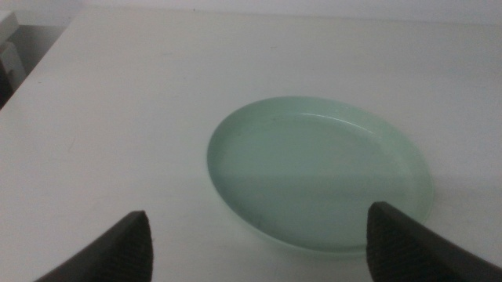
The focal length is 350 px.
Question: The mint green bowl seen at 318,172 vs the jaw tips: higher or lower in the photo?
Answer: higher

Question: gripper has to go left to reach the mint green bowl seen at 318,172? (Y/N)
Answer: N

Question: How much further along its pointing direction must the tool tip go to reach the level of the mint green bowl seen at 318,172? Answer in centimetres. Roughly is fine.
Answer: ~17 cm

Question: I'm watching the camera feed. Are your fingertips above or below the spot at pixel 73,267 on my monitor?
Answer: above

